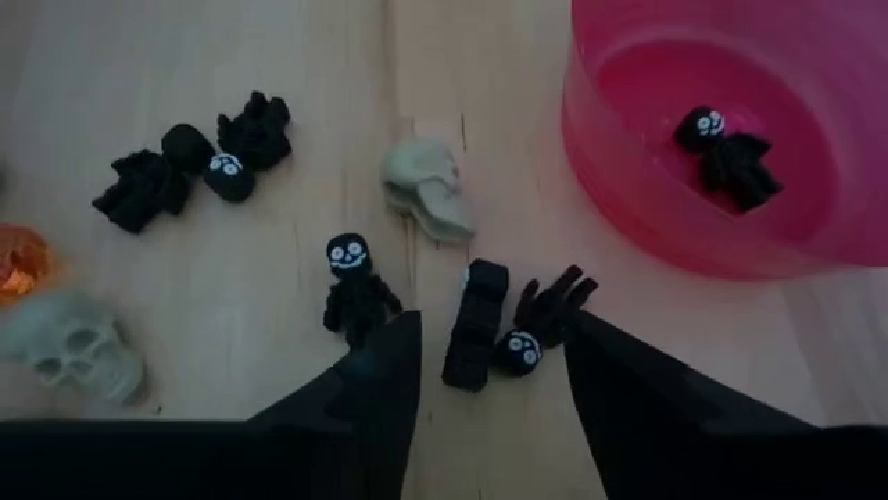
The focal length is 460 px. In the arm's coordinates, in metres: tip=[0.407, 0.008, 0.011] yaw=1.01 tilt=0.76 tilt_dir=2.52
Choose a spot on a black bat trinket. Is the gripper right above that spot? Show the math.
Black bat trinket: pixel (507, 334)
Where the gripper would land: (489, 334)
Offset right in the picture ≈ 0.006 m
Offset up in the picture ≈ 0.002 m
Picture right, in the arm's axes = (cos(yaw), sin(yaw)) = (cos(1.01), sin(1.01)) = (0.532, 0.847)
Picture up, in the arm's axes = (-sin(yaw), cos(yaw)) = (-0.847, 0.532)
Move = offset right × picture right + offset up × picture up = 0.006 × (0.532, 0.847) + 0.002 × (-0.847, 0.532) = (0.001, 0.006) m
Goal = tip + move = (0.407, 0.008) + (0.001, 0.006) = (0.408, 0.014) m
Length of the move = √(0.001² + 0.006²) = 0.006 m
Lined up (within 0.02 m)? 0.006 < 0.02, so yes
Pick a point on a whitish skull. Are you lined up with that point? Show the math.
Whitish skull: pixel (432, 188)
Where the gripper would land: (489, 334)
Offset right in the picture ≈ -0.016 m
Offset up in the picture ≈ 0.040 m
Picture right, in the arm's axes = (cos(yaw), sin(yaw)) = (cos(1.01), sin(1.01)) = (0.532, 0.847)
Picture up, in the arm's axes = (-sin(yaw), cos(yaw)) = (-0.847, 0.532)
Move = offset right × picture right + offset up × picture up = -0.016 × (0.532, 0.847) + 0.040 × (-0.847, 0.532) = (-0.042, 0.008) m
Goal = tip + move = (0.407, 0.008) + (-0.042, 0.008) = (0.365, 0.016) m
Length of the move = √((-0.042)² + 0.008²) = 0.043 m
Lined up (within 0.02 m)? 0.043 ≥ 0.02, so no
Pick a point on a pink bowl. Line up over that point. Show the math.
Pink bowl: pixel (722, 139)
Where the gripper would land: (489, 334)
Offset right in the picture ≈ 0.072 m
Offset up in the picture ≈ 0.060 m
Picture right, in the arm's axes = (cos(yaw), sin(yaw)) = (cos(1.01), sin(1.01)) = (0.532, 0.847)
Picture up, in the arm's axes = (-sin(yaw), cos(yaw)) = (-0.847, 0.532)
Move = offset right × picture right + offset up × picture up = 0.072 × (0.532, 0.847) + 0.060 × (-0.847, 0.532) = (-0.013, 0.093) m
Goal = tip + move = (0.407, 0.008) + (-0.013, 0.093) = (0.394, 0.101) m
Length of the move = √((-0.013)² + 0.093²) = 0.094 m
Already lined up (within 0.02 m)? 0.094 ≥ 0.02, so no
